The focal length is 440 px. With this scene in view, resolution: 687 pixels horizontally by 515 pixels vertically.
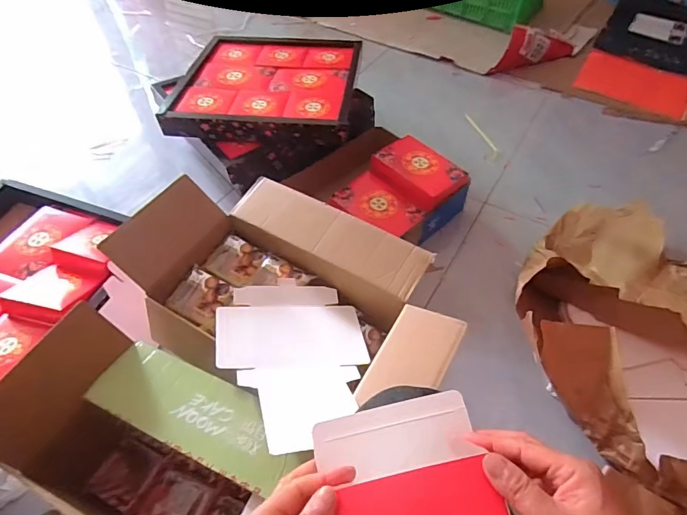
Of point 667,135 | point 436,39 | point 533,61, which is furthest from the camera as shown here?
point 436,39

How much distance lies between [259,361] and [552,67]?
1.518m

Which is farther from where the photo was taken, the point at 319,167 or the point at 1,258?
the point at 319,167

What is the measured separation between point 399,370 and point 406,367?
12 millimetres

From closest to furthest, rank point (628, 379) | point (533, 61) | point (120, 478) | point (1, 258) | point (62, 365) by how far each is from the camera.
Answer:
point (62, 365), point (120, 478), point (628, 379), point (1, 258), point (533, 61)

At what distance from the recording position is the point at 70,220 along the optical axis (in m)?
1.028

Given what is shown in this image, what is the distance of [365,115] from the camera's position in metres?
1.217

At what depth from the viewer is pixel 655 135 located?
1276mm

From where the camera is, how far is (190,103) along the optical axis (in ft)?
3.552

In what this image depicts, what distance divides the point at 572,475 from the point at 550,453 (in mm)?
18

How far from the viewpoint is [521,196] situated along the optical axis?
46.68 inches

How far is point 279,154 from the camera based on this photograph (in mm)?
1119

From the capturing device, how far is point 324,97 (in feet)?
3.564

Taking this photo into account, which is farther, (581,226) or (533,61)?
(533,61)

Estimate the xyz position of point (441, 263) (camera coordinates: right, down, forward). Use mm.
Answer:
(230, 15, 1027)

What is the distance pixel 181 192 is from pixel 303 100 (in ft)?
1.420

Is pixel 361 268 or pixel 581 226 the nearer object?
pixel 361 268

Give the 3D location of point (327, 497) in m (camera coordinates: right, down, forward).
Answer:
(-0.011, 0.162, 0.299)

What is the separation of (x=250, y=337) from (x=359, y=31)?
4.827 ft

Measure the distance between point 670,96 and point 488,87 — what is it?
626 millimetres

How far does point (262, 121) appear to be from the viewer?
1.022 metres

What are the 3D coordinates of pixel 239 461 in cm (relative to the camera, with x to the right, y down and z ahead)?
(-13.2, 25.8, 56.6)

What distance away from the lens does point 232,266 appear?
84.1 cm
